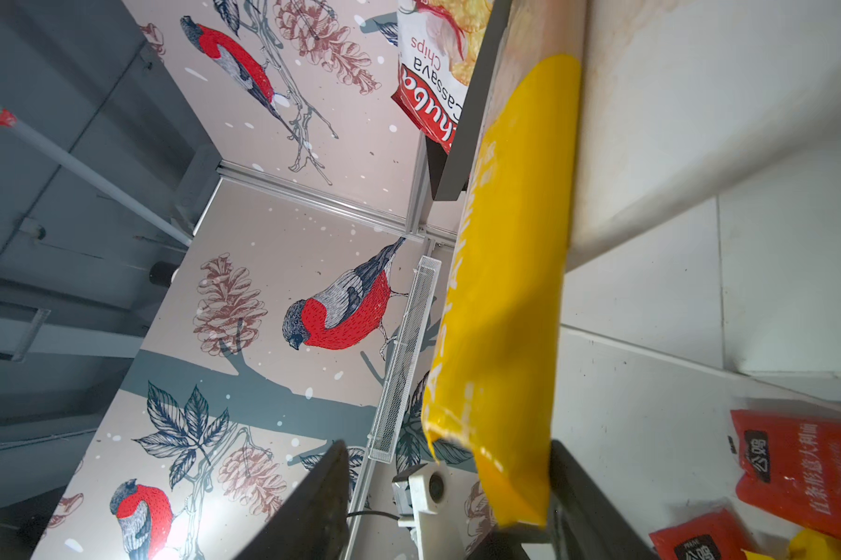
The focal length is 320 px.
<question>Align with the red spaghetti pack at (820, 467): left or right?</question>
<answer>right</answer>
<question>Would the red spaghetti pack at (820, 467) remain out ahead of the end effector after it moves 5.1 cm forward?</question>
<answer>yes</answer>
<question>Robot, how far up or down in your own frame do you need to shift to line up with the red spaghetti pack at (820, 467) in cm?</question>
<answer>down 15.3 cm</answer>
